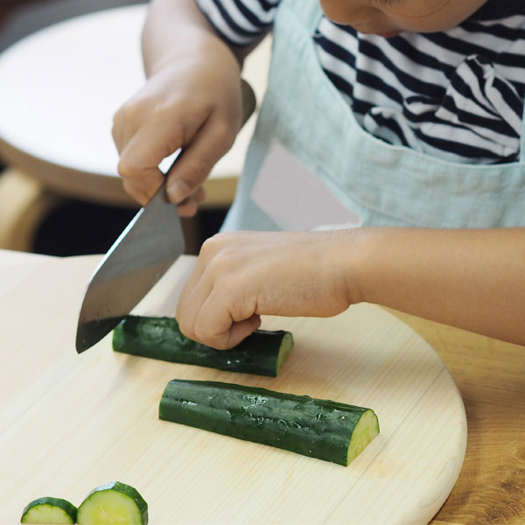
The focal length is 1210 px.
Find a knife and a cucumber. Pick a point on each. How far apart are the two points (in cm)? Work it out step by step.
Knife: at (136, 261), depth ~ 71.3 cm
Cucumber: at (272, 418), depth ~ 63.0 cm
Offset in the image plane ~ 11.4 cm
Depth offset = 71.3 - 63.0 = 8.3 cm
Straight-line distance = sqrt(offset in the image plane**2 + depth offset**2) = sqrt(11.4**2 + 8.3**2) = 14.1 cm
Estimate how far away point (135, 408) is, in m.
0.658
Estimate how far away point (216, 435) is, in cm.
64.0
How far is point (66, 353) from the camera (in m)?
0.694
